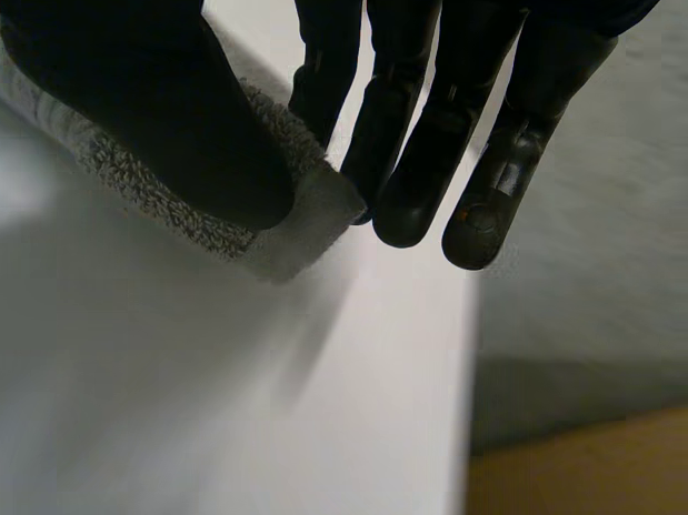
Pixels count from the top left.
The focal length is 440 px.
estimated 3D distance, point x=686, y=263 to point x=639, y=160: 17.4 cm
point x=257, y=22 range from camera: 30.8 cm
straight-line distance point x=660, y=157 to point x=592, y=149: 8.0 cm
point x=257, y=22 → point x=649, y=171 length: 53.9 cm
